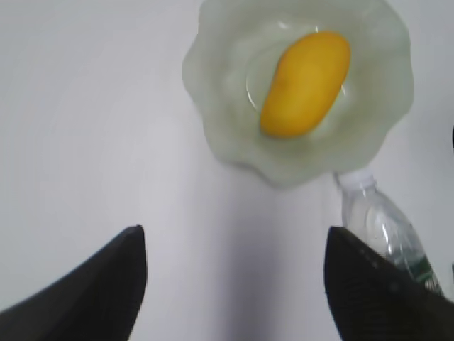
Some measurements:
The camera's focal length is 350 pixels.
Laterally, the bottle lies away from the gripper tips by 0.129m right.
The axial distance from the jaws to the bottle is 0.185m.
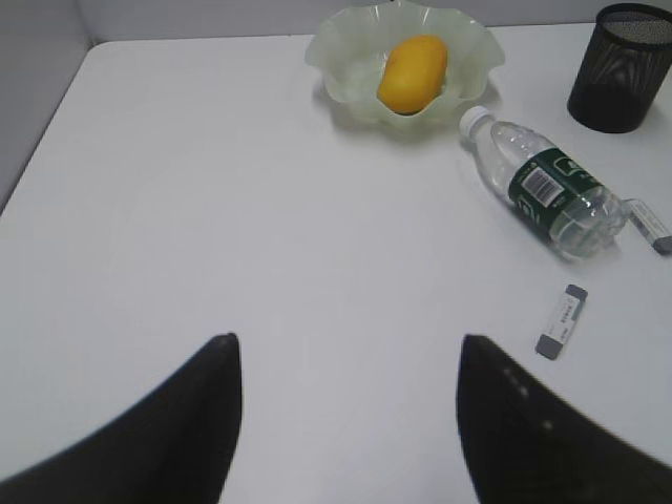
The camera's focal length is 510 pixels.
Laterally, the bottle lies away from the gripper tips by 0.158m right.
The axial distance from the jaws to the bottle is 0.326m.
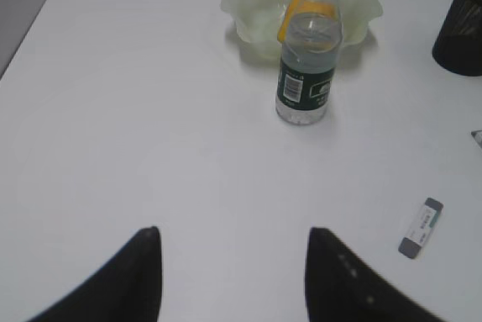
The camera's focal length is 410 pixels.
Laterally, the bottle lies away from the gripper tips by 0.081m right.
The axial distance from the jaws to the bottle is 0.307m.
